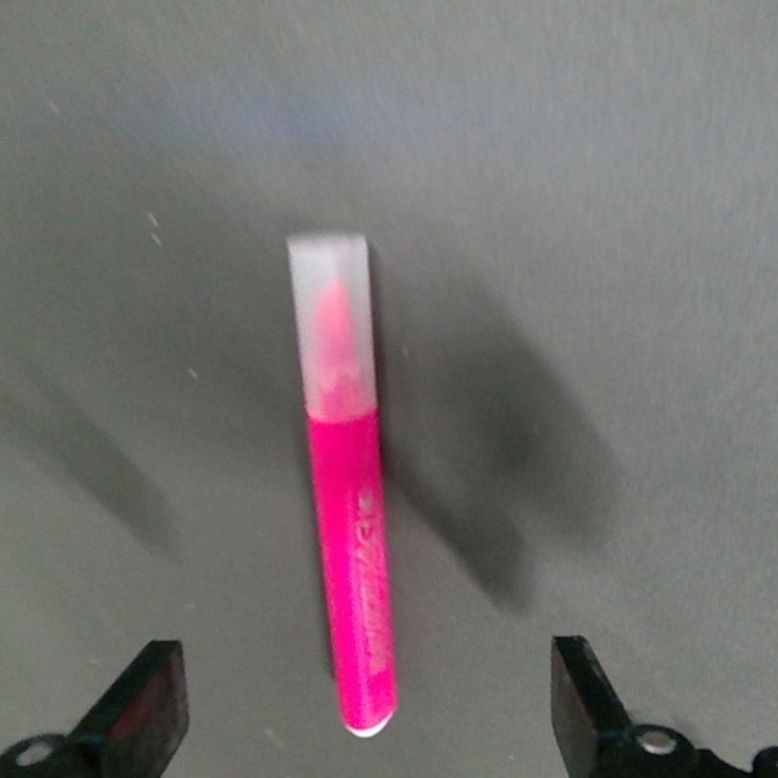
- Relative to the gripper's current aim, how far over and up or down is the pink marker at [345, 530]?
(a) left 0.6 cm, then up 3.9 cm
(b) left 0.6 cm, then down 3.9 cm
- a
- Range to the pink marker at [345, 530]?
(a) 16.0 cm
(b) 25.2 cm
- a
